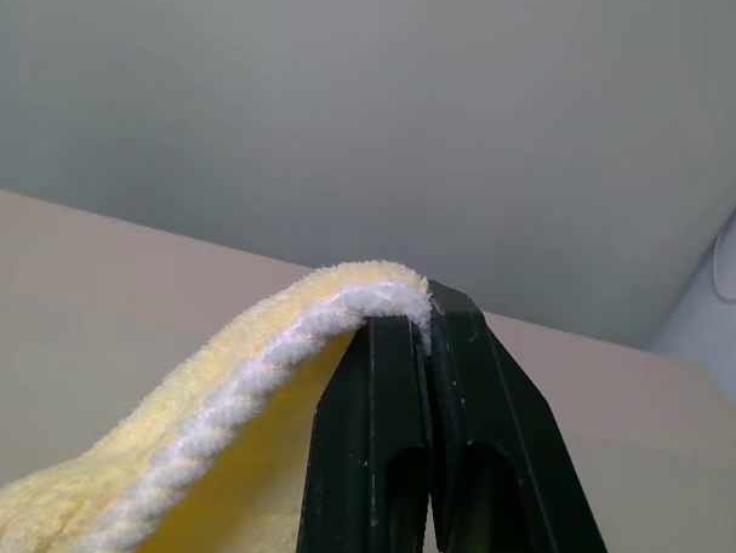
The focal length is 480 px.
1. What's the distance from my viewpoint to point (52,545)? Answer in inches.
3.3
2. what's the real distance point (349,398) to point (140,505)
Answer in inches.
1.8
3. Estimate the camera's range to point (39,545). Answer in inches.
3.3
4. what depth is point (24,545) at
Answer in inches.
3.3
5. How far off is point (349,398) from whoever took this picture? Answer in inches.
2.7
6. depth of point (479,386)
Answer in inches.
2.7
